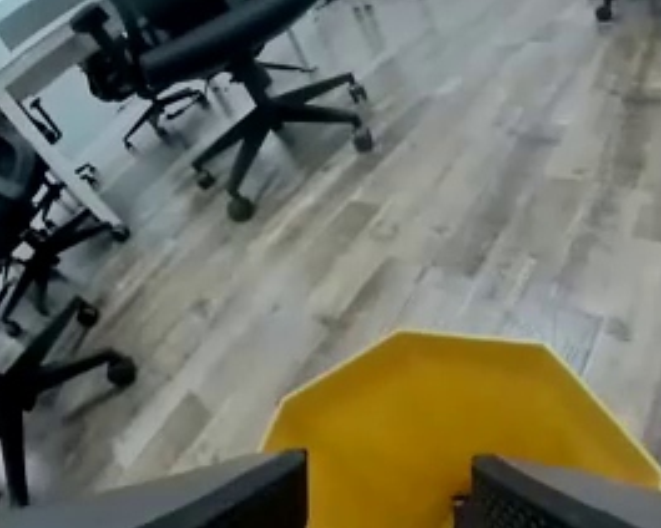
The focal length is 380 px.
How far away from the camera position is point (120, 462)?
65.4cm

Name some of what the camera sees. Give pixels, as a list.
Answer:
- can (397, 464)

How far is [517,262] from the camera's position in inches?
21.83

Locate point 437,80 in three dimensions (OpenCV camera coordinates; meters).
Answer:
(0.339, -0.607, 1.137)

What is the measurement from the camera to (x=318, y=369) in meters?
0.60

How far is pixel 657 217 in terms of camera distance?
476mm

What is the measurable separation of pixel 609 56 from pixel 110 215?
1.76 meters

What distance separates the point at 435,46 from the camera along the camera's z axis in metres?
1.40

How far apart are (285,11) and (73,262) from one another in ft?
4.39

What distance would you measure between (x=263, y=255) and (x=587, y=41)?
1205 millimetres

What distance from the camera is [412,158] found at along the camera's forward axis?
2.896 ft

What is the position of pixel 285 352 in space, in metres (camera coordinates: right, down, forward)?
(-0.080, 0.154, 0.652)

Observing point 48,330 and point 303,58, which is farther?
point 303,58

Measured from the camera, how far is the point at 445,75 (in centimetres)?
114.4

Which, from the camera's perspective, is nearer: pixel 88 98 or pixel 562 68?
pixel 562 68

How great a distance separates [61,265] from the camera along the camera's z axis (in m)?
1.56

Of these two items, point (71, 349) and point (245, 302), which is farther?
point (71, 349)

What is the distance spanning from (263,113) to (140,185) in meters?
0.93
